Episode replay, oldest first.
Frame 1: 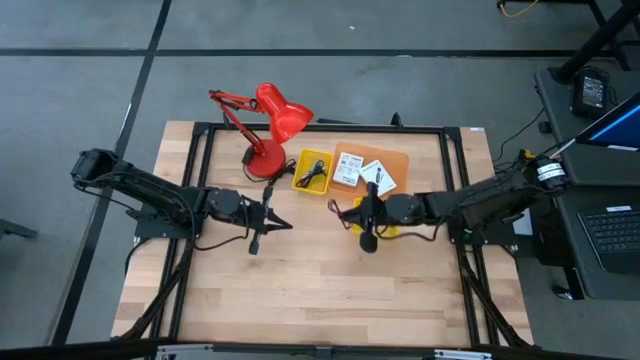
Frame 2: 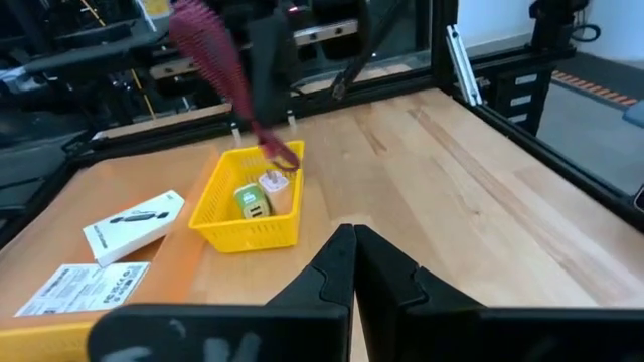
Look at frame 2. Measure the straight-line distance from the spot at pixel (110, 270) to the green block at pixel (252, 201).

about 6.6 inches

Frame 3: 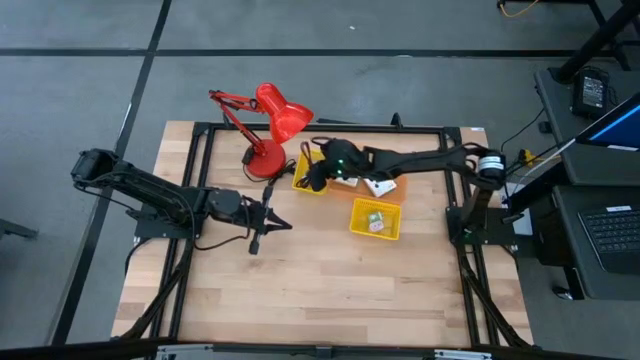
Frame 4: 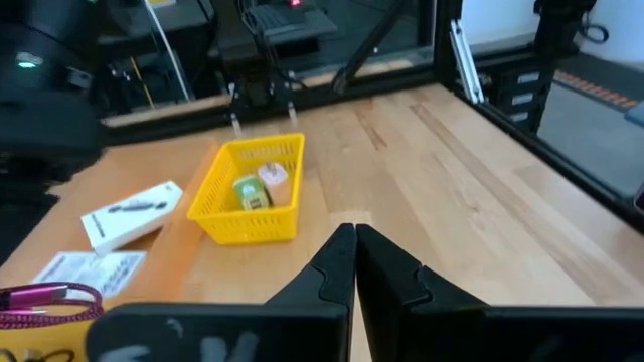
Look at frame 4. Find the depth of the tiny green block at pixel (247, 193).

about 15.0 inches

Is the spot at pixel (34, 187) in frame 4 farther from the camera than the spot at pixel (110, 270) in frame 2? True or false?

false

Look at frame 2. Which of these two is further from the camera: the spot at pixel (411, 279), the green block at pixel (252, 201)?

the green block at pixel (252, 201)

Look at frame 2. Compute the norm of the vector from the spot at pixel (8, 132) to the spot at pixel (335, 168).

about 143.1 inches

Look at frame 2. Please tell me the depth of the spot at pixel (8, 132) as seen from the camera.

about 110.2 inches

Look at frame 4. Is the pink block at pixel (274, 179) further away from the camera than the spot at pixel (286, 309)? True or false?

true

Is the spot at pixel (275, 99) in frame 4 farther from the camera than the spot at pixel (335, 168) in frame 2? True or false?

true

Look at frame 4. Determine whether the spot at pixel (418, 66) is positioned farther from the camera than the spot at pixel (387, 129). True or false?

true

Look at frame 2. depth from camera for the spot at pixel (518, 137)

about 17.9 inches

